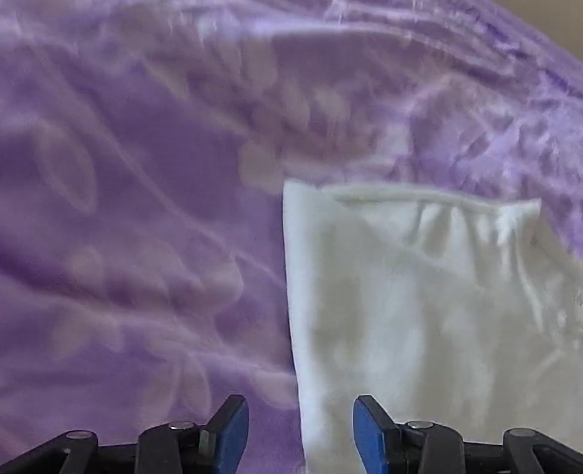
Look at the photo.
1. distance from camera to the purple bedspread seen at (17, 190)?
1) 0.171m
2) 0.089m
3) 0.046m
1
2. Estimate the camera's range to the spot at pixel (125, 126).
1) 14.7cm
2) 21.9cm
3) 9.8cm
2
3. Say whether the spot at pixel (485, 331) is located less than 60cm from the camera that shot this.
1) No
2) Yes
2
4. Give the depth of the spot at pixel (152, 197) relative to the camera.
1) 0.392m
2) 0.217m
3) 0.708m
2
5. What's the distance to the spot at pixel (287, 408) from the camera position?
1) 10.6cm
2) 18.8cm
2
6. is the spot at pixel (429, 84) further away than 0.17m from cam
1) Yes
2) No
1
